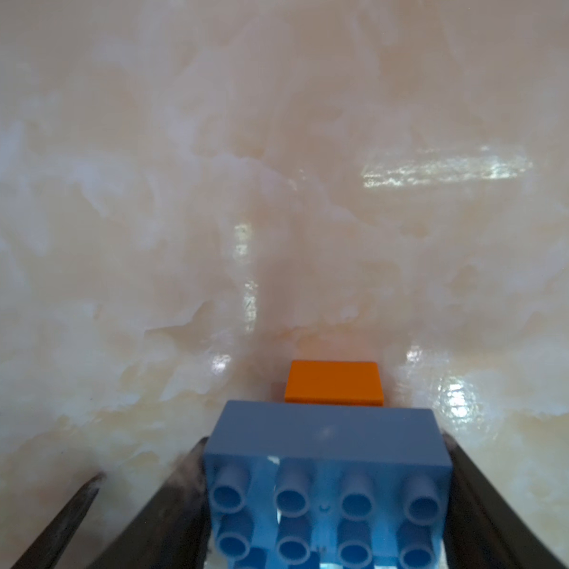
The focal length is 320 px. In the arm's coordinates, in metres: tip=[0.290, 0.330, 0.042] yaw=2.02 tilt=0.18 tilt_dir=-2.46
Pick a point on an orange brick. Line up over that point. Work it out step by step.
Orange brick: at (317, 376)
Where the gripper would land: (319, 462)
Gap right in the picture ≈ -0.002 m
Gap up in the picture ≈ 0.014 m
Picture right, in the arm's axes = (cos(yaw), sin(yaw)) = (cos(2.02), sin(2.02)) = (-0.434, 0.901)
Picture up, in the arm's axes = (-sin(yaw), cos(yaw)) = (-0.901, -0.434)
Move = gap right * picture right + gap up * picture up = -0.002 * (-0.434, 0.901) + 0.014 * (-0.901, -0.434) = (-0.012, -0.008) m
Target = tip + move = (0.290, 0.330) + (-0.012, -0.008) = (0.278, 0.322) m
Distance to move = sqrt((-0.012)^2 + (-0.008)^2) = 0.014 m
Lined up already (within 0.02 m)? 0.014 < 0.02, so yes
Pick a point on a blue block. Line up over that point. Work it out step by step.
Blue block: at (327, 481)
Where the gripper would land: (319, 462)
Gap right in the picture ≈ 0.002 m
Gap up in the picture ≈ 0.013 m, after correcting for the viewing angle (in raw pixels, the point is below the landing spot)
Picture right, in the arm's axes = (cos(yaw), sin(yaw)) = (cos(2.02), sin(2.02)) = (-0.434, 0.901)
Picture up, in the arm's axes = (-sin(yaw), cos(yaw)) = (-0.901, -0.434)
Move = gap right * picture right + gap up * picture up = 0.002 * (-0.434, 0.901) + 0.013 * (-0.901, -0.434) = (-0.013, -0.004) m
Target = tip + move = (0.290, 0.330) + (-0.013, -0.004) = (0.277, 0.326) m
Distance to move = sqrt((-0.013)^2 + (-0.004)^2) = 0.014 m
Lined up already (within 0.02 m)? 0.014 < 0.02, so yes
